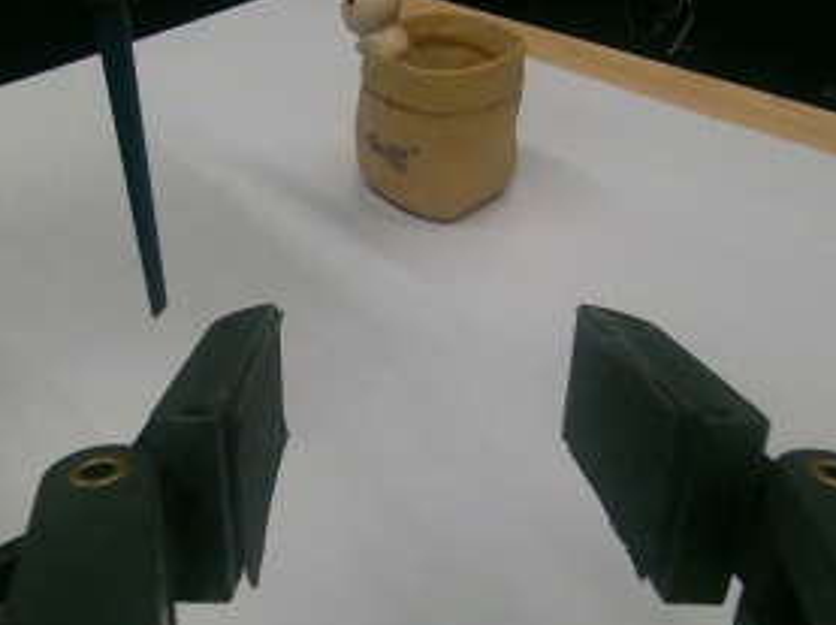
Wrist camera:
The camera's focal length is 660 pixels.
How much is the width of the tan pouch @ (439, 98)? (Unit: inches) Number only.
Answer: 2.9
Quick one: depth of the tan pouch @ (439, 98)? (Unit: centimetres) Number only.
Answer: 28.2
